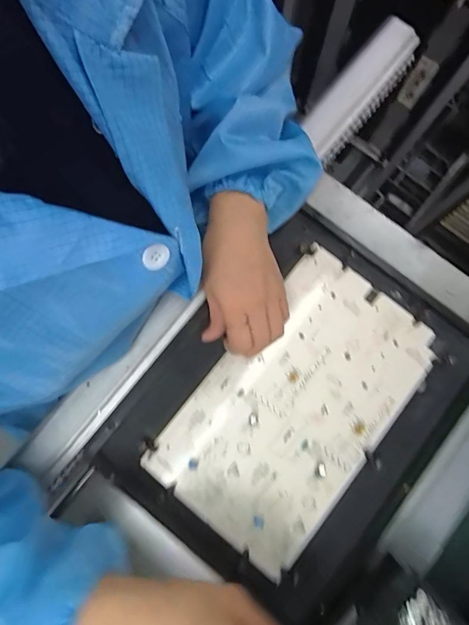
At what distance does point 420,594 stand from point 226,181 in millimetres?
399

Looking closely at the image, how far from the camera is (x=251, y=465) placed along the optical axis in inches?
14.73

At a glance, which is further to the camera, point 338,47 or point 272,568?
point 338,47

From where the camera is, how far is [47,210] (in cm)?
19.9

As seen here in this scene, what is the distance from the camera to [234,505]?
36.8 cm

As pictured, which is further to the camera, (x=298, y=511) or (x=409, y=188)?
(x=409, y=188)

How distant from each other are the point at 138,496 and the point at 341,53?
0.914m

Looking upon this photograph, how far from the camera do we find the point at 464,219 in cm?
90.3

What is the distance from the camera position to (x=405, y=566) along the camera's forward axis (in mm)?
342

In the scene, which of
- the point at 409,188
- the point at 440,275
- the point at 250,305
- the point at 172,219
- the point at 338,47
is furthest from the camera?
the point at 409,188

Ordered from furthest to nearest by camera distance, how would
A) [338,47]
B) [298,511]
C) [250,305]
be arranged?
[338,47], [298,511], [250,305]

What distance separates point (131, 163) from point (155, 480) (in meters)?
0.292

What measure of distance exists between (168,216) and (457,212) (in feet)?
2.891

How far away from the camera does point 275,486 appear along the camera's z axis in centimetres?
37.1

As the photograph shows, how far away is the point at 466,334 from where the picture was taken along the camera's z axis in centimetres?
38.7

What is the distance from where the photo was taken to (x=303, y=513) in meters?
0.366

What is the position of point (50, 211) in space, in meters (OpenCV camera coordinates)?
(-0.098, -0.054, 0.200)

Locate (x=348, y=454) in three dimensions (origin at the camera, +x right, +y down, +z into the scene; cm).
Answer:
(11.3, 14.1, 37.5)

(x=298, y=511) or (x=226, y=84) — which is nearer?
(x=226, y=84)

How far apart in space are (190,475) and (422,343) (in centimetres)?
27.3

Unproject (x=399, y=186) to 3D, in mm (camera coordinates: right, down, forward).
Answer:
(447, -344, 1025)

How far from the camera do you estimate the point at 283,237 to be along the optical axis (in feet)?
1.371

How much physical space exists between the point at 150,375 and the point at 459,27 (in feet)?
2.476
